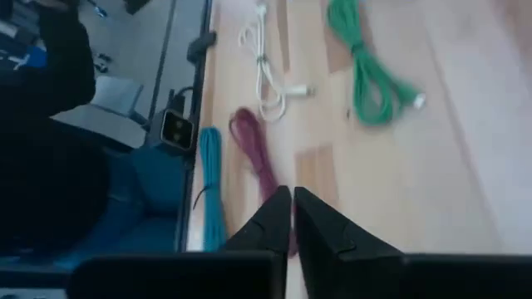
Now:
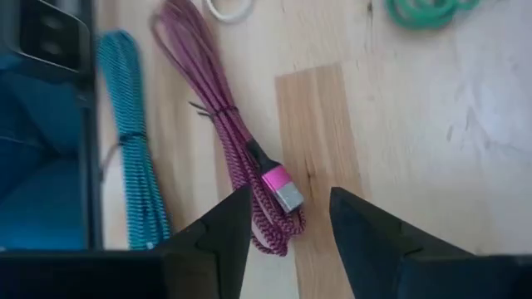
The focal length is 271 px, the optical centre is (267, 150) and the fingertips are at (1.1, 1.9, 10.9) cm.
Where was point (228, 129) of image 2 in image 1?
[265, 182]
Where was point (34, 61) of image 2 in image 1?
[168, 144]
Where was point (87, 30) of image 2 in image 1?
[195, 127]
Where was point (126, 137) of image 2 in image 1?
[209, 185]
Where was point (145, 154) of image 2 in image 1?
[218, 196]
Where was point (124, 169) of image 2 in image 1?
[205, 205]
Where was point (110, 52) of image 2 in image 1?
[206, 139]
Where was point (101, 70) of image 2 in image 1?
[199, 148]
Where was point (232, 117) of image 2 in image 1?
[268, 174]
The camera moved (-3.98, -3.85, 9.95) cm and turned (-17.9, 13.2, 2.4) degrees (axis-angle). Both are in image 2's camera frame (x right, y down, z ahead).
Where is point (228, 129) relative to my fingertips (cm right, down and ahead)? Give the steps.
In image 1: (265, 182)
Lens distortion: small
Corrected for the turn = (265, 182) rotated by (17.9, -13.2, -2.4) degrees = (200, 97)
Shift in y = 97 − 129 = -32 px
Pixels from centre = 97 − 150 = -53 px
Depth = (focal length × move down − pixels from centre × move ahead) / shift = (271 × (-3.85) − (-53) × 9.95) / (-32) = (-1043.35 − (-527.35)) / (-32) = -516 / (-32) = 16.1 cm
Right of the camera = (x − centre x) × depth / focal length = (228 − 267) × 16.1 / 271 = -2.3 cm
Down from the camera = (y − centre y) × depth / focal length = (129 − 150) × 16.1 / 271 = -1.2 cm
Offset = (right, down, depth) − fingertips = (-2.3, -1.2, 16.1) − (1.1, 1.9, 10.9) = (-3.4, -3.1, 5.2) cm
Would the fingertips close on that exact spot? no
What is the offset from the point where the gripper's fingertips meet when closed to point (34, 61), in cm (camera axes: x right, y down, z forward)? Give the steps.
In image 1: (168, 144)
Lens distortion: small
Corrected for the turn = (168, 144) rotated by (17.9, -13.2, -2.4) degrees = (78, 55)
Shift in x = 78 − 34 = 44 px
Pixels from centre = 78 − 267 = -189 px
Depth = (focal length × move right − pixels from centre × move ahead) / shift = (271 × (-3.98) − (-189) × 9.95) / 44 = (-1078.58 − (-1880.55)) / 44 = 801.97 / 44 = 18.2 cm
Right of the camera ≈ -15.8 cm
Down from the camera ≈ -6.0 cm
Offset = (right, down, depth) − fingertips = (-15.8, -6.0, 18.2) − (1.1, 1.9, 10.9) = (-16.9, -7.9, 7.3) cm
Would the fingertips close on that exact spot? no
